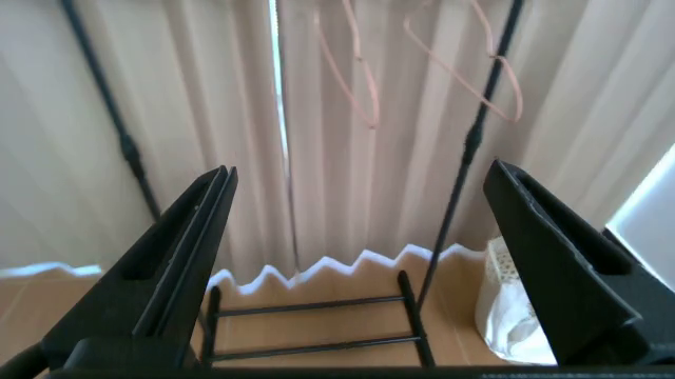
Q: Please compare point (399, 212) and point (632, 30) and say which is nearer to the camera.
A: point (632, 30)
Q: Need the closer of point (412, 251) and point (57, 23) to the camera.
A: point (57, 23)
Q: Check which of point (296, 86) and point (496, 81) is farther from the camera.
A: point (296, 86)
